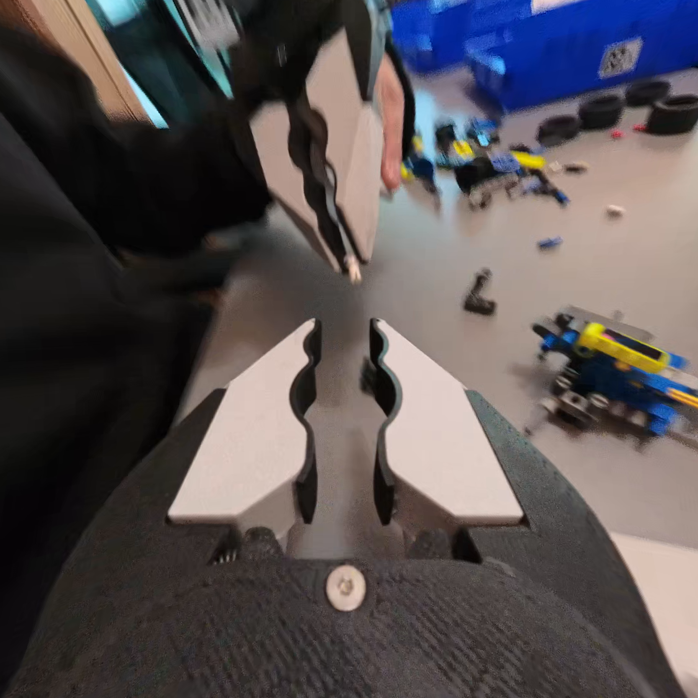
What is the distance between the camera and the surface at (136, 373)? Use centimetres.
It's roughly 22.6 cm from the lens.
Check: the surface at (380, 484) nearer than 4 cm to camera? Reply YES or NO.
NO
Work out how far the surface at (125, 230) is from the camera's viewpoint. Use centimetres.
34.2 cm, roughly.
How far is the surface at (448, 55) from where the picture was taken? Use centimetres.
Maybe 67.8 cm.
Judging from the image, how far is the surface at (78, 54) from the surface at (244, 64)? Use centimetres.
I'd say 70.8 cm.
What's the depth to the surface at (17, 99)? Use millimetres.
About 250 mm.
